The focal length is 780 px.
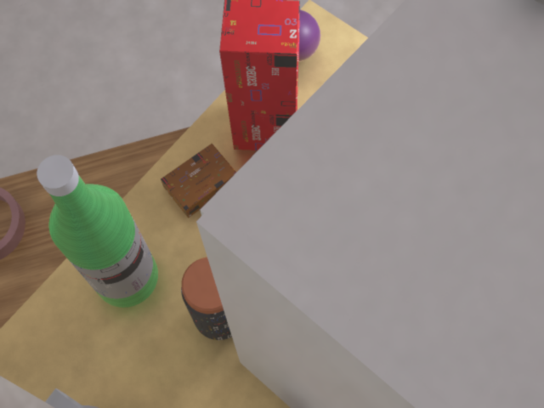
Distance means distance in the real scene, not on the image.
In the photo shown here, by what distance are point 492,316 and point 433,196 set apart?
7.7 cm

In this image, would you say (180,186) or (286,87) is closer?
(286,87)

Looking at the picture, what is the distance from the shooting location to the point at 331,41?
103.2cm

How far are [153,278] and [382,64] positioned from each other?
1.580 ft

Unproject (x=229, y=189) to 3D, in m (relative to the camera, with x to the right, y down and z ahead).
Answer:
(-0.025, -0.008, 0.462)

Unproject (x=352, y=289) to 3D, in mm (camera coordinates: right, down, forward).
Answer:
(45, 48, 438)

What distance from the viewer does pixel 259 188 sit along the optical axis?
0.462m

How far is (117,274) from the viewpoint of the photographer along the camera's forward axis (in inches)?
31.25

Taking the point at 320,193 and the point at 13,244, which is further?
the point at 13,244

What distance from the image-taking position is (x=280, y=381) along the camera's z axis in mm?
740

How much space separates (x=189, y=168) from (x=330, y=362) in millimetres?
490

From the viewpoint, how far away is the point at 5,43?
199.8 cm

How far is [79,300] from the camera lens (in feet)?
2.976

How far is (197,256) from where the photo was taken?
925 mm

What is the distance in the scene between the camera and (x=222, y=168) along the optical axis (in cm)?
93.7

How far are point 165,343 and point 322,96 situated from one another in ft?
1.596

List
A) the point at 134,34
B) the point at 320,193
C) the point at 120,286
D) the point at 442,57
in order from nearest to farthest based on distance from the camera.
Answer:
the point at 320,193 < the point at 442,57 < the point at 120,286 < the point at 134,34
